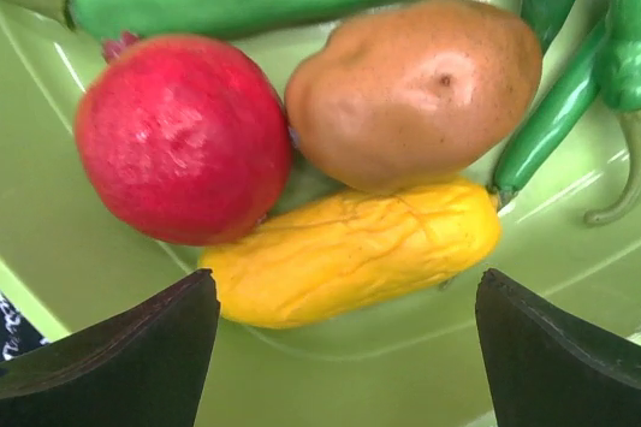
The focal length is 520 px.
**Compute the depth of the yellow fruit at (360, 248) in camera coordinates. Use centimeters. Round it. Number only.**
19

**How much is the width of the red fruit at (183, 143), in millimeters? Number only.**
70

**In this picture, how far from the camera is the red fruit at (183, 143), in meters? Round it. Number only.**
0.16

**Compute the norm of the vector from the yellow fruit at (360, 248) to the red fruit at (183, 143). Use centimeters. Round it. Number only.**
7

